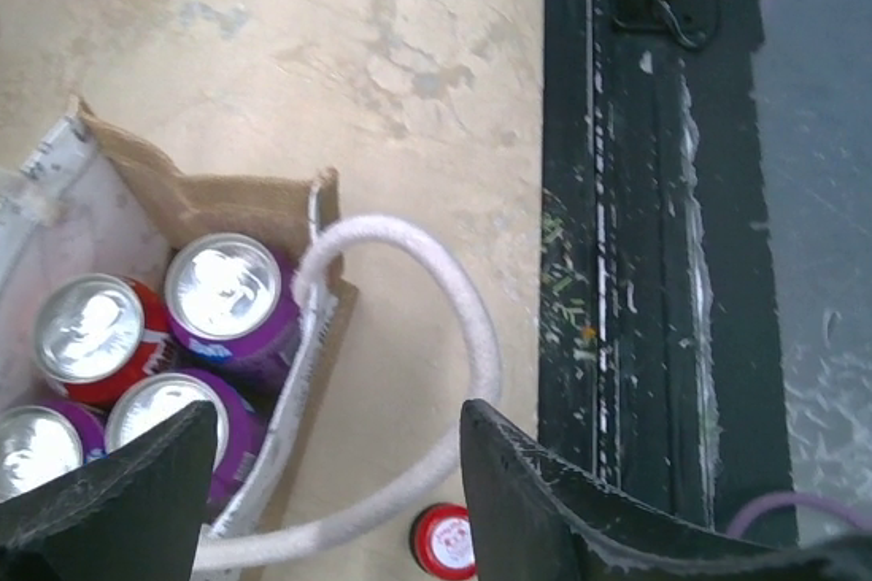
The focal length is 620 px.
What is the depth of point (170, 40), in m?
0.489
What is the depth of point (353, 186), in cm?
44.1
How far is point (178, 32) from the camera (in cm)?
49.1
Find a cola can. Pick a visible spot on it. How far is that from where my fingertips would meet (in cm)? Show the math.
Where the fingertips would meet: at (337, 415), depth ≈ 14.8 cm
Cola can: at (104, 338), depth ≈ 28.7 cm
Forward = object depth − fingertip depth = 28.7 − 14.8 = 13.9 cm
Right of the fingertips ≈ -11.7 cm
Down from the fingertips ≈ -1.2 cm
Distance = √(forward² + right² + down²) = √(13.9² + (-11.7)² + (-1.2)²) = 18.2 cm
